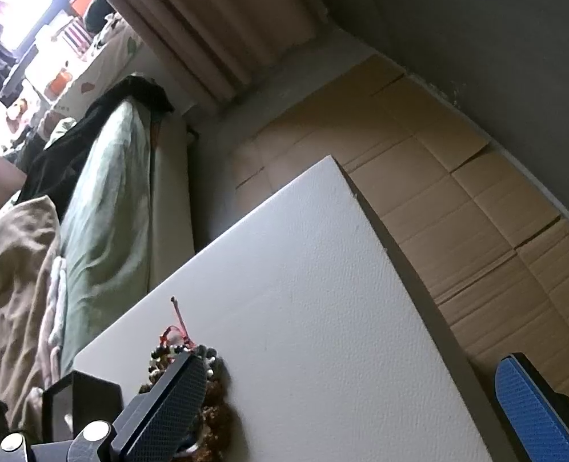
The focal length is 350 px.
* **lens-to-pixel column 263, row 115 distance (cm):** 133.5
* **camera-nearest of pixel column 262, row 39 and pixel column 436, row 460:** pixel column 436, row 460
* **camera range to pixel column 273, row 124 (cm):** 125.1
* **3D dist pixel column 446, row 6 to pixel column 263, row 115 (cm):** 90.0
